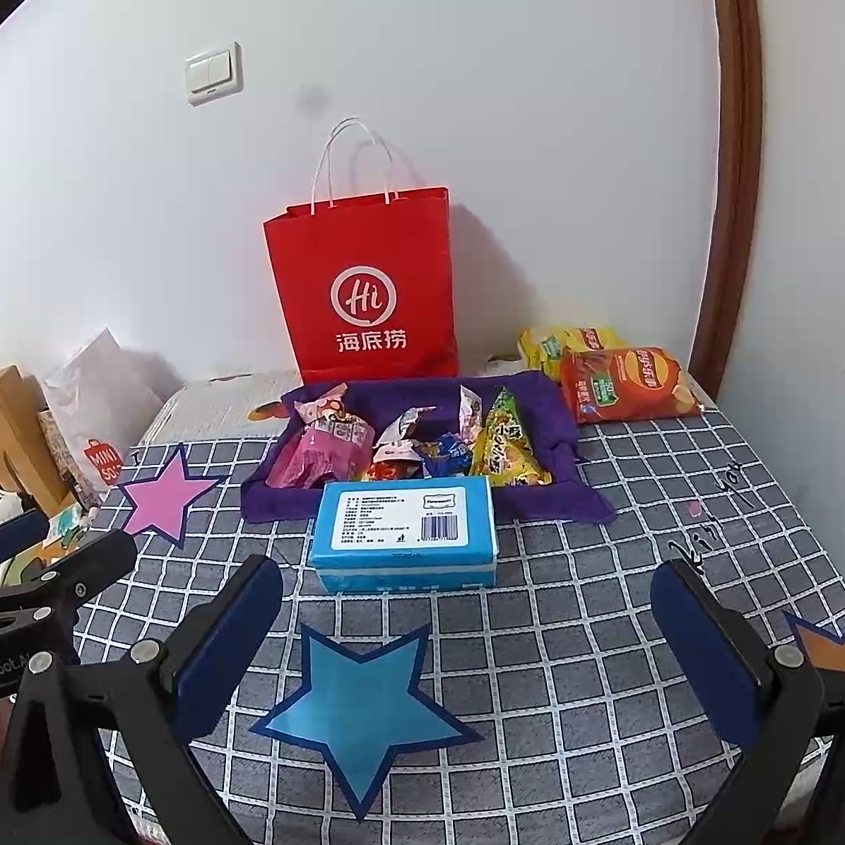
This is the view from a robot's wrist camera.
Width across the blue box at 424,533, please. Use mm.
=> I'd estimate 99 millimeters.
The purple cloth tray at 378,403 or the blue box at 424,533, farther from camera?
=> It's the purple cloth tray.
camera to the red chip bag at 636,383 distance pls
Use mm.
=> 543 millimeters or so.
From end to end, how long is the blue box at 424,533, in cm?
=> I'd guess 15.5 centimeters.
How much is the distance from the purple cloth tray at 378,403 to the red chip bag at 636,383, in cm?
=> About 34.6 centimeters apart.
